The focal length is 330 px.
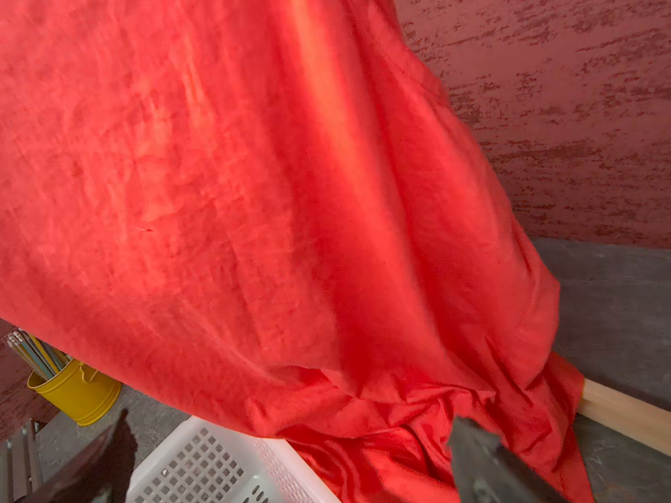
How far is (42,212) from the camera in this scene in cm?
14.2

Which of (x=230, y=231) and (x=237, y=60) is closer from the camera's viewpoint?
(x=237, y=60)

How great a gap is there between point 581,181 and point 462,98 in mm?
181

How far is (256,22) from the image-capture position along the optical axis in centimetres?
13.5

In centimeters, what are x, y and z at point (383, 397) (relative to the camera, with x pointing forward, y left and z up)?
(29.7, -3.9, -11.9)

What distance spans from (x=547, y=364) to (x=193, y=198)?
0.357m

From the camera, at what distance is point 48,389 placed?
1.568 feet

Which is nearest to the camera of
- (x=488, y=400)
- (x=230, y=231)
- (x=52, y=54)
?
(x=52, y=54)

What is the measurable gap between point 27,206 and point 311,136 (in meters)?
0.143

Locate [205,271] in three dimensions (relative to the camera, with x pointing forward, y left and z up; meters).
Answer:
(0.174, 0.074, -0.010)

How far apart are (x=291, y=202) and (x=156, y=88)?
8.2 centimetres

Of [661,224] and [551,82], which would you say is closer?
[551,82]

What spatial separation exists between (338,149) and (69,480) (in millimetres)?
160

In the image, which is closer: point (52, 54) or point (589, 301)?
point (52, 54)

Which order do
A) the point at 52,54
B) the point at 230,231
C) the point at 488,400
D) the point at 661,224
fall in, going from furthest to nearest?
the point at 661,224 > the point at 488,400 > the point at 230,231 > the point at 52,54

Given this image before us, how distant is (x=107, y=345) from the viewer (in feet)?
0.587

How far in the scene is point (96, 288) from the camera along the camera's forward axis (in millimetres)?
165

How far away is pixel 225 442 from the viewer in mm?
360

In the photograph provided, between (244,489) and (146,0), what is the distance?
43.7 centimetres

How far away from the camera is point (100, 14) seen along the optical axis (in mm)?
116

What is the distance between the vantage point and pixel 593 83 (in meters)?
0.407

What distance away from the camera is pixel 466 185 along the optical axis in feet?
0.691

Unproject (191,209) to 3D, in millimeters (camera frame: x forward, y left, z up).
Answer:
(159, 74, 20)
